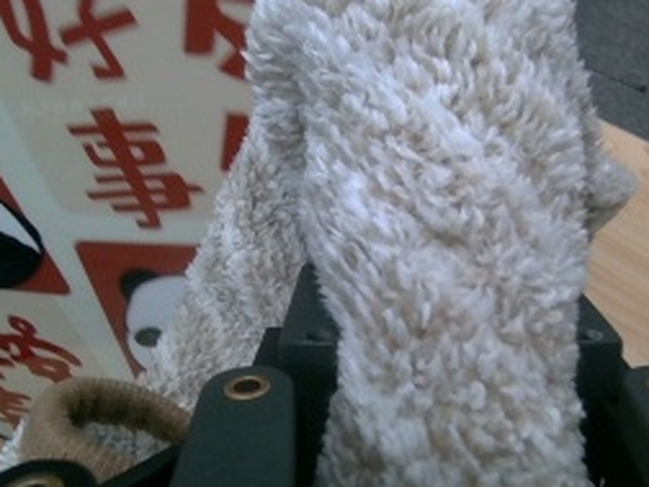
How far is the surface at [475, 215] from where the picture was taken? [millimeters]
74 mm

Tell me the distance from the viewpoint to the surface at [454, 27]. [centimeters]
8.0 cm

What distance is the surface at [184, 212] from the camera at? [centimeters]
20.9 cm

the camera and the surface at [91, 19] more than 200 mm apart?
no

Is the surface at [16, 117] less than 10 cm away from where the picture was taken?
no

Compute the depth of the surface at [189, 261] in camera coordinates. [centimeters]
22.5 cm

